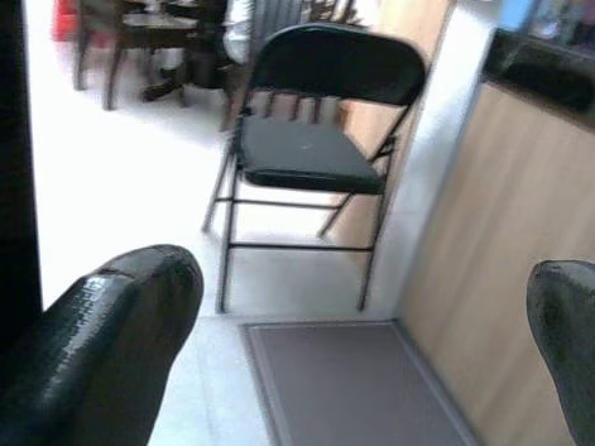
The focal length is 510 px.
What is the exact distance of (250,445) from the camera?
41.12 inches

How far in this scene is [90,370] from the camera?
2.47 inches

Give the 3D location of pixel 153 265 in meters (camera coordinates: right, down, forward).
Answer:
(-0.024, 0.007, 0.086)

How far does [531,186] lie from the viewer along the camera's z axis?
40.57 inches

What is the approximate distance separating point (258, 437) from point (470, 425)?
1.703 ft

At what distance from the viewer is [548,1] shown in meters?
1.075

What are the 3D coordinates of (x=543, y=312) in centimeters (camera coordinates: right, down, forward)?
(4.8, 1.7, 9.6)

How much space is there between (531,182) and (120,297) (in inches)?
42.72

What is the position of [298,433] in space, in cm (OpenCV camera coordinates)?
(0.3, 45.1, 107.9)

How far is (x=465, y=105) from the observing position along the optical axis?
4.038 ft

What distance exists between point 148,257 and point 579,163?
1.003 metres

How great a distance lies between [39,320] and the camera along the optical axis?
70mm

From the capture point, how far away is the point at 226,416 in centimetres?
109.4

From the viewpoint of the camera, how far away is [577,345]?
0.276 feet

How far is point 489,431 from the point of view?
1135mm

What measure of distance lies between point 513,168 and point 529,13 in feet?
1.125
